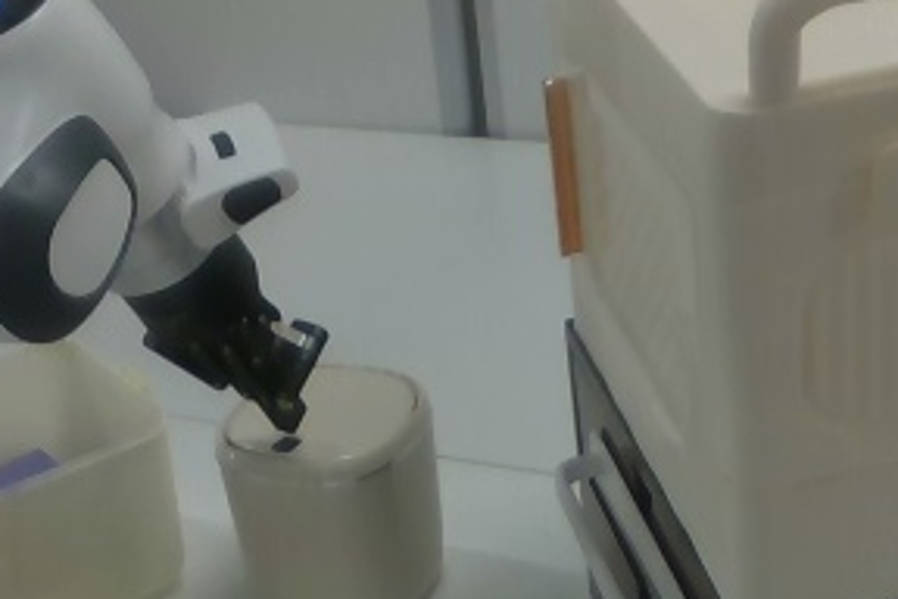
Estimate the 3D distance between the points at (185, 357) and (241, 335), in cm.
7.1
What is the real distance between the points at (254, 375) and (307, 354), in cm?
4.7
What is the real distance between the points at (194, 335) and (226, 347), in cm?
3.4
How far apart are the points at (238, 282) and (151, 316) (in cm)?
5.2
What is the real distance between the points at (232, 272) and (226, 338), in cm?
5.6
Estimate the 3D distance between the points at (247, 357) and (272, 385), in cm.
3.7
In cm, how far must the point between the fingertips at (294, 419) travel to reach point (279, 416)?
2.4
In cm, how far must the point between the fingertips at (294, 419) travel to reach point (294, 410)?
2.4
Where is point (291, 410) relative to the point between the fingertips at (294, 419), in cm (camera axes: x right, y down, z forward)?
0.0, -0.4, -2.7
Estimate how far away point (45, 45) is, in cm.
90.1
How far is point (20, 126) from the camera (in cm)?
90.0
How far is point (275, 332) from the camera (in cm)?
109.3
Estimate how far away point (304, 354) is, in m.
1.09
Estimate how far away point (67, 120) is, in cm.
91.7
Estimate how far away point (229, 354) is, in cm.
110.4
